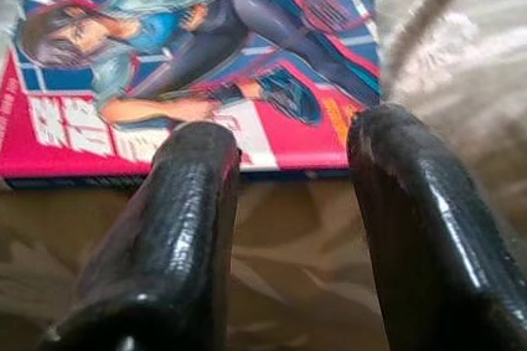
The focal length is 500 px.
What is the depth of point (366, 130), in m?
0.090
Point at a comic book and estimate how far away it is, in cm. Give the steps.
Position in the image: (248, 37)
Opposite edges: (2, 69), (376, 47)
Span in the image = sqrt((376 - 2)^2 + (69 - 47)^2) = 375 px
Physical span ≈ 20.4 cm
Depth = focal length * physical span / span in the image = 500 * 20.4 / 375 = 27.2 cm
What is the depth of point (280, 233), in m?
0.245
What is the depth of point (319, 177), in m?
0.234
